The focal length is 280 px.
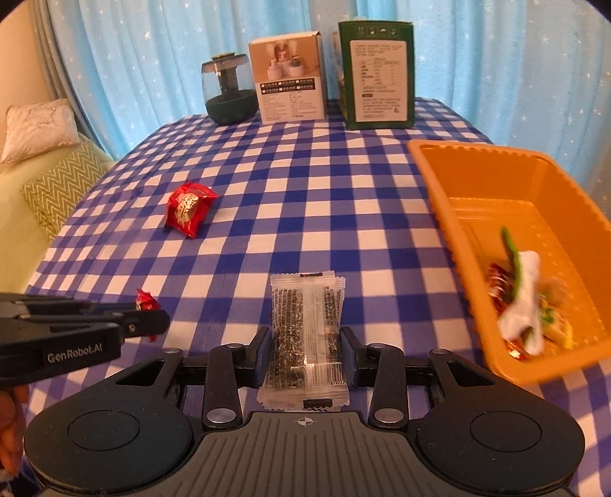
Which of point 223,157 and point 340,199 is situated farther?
point 223,157

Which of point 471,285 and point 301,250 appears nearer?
point 471,285

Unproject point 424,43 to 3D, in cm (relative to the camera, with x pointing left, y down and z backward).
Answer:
(-30.4, -56.1, -51.6)

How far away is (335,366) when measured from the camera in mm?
127

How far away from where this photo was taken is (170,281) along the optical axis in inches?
10.72

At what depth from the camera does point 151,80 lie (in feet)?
2.663

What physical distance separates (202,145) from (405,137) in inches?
15.19

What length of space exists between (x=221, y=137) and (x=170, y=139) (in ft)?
0.542

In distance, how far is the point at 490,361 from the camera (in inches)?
4.71

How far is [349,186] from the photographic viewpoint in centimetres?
34.7

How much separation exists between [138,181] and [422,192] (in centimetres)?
46.7

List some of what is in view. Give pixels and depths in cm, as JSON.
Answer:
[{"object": "seaweed packet", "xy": [306, 329], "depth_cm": 13.9}, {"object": "orange basket", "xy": [432, 184], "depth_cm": 22.4}]

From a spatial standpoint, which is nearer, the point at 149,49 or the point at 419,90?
the point at 419,90

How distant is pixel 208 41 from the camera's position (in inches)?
26.66

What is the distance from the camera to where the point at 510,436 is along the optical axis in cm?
4.1

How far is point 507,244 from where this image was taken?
0.199m

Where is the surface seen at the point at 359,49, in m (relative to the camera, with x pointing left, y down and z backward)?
(-0.088, -0.346, -0.357)

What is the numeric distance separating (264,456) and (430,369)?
0.058 meters
